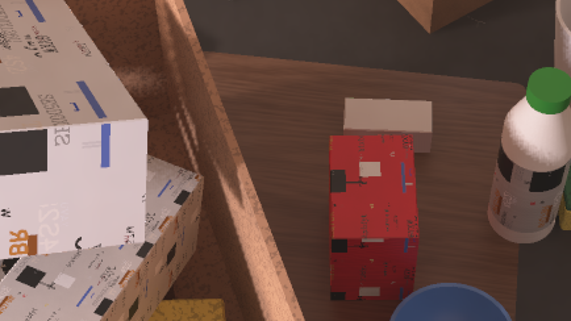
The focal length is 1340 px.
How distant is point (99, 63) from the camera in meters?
0.78

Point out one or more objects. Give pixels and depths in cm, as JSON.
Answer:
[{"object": "box", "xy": [372, 217], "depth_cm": 91.0}]

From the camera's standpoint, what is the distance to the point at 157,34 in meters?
0.99

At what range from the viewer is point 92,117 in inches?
27.80

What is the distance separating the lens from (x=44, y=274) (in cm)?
78.5

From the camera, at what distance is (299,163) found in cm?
104.3

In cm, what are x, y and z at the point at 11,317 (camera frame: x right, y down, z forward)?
(-15.4, 8.8, 75.9)

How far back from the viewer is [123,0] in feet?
3.12

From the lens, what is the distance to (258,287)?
2.715 feet

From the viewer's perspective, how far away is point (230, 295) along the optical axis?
0.97 m
